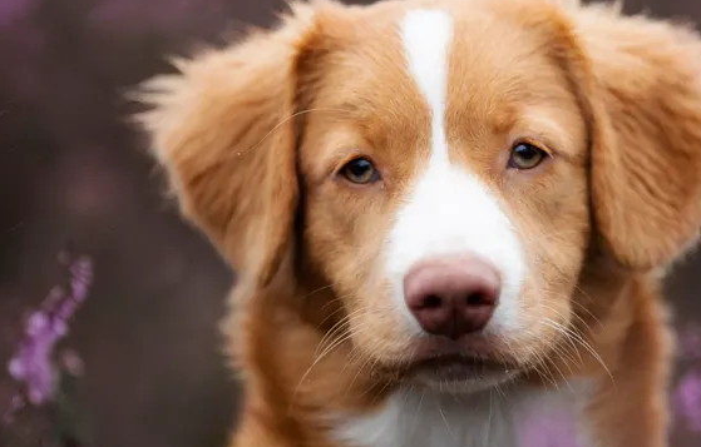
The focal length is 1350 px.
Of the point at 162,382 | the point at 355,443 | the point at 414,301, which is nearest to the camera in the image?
the point at 414,301

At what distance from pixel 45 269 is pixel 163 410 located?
0.68 meters

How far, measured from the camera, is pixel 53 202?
212 inches

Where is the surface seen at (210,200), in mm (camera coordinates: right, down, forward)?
(-332, -55, 3284)

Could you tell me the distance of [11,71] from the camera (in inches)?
215

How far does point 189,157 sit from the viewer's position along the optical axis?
10.9 feet

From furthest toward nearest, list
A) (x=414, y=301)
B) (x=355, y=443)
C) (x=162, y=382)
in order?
(x=162, y=382) > (x=355, y=443) > (x=414, y=301)

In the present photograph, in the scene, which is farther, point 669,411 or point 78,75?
point 78,75

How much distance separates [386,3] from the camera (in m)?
3.29

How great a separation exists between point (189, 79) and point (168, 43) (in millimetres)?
2158

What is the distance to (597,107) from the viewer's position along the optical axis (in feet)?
10.0

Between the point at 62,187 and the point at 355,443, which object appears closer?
the point at 355,443

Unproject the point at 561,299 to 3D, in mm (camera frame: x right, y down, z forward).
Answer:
(451, 164, 2881)

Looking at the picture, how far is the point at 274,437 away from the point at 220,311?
212 cm

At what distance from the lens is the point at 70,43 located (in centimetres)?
575

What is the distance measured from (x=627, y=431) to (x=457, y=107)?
86cm

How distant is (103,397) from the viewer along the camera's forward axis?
200 inches

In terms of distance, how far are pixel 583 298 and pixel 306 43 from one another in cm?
89

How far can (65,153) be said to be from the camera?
5.45m

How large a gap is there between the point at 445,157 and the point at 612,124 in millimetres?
472

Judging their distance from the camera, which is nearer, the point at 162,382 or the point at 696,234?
the point at 696,234

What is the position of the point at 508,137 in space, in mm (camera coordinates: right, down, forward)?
(344, -188, 2929)

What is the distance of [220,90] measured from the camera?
3397mm
